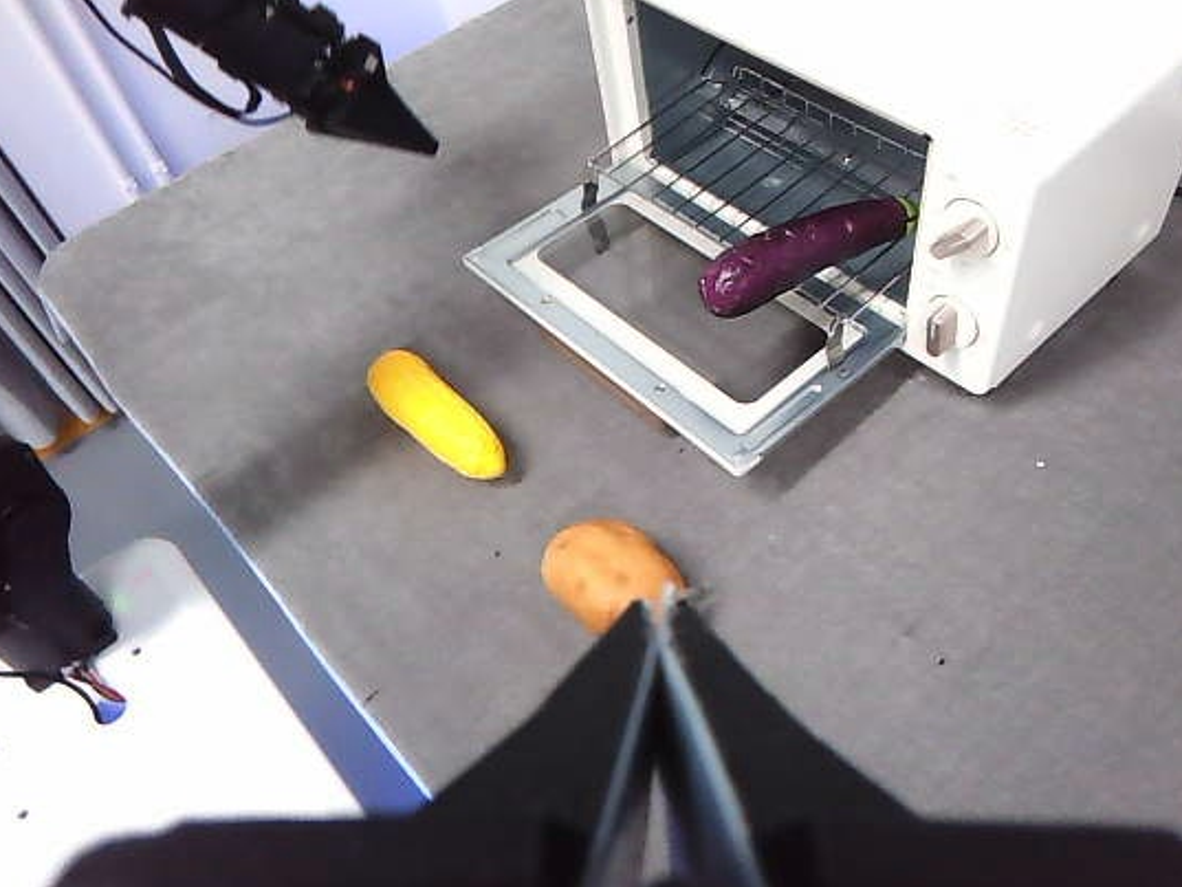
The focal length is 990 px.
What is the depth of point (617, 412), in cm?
69.6
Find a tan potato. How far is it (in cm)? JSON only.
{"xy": [604, 566], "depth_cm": 56.0}
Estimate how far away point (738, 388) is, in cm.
70.0
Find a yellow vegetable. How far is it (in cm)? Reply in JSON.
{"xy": [412, 392], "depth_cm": 67.7}
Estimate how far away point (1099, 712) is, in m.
0.541
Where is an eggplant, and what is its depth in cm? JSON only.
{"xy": [780, 258], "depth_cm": 60.6}
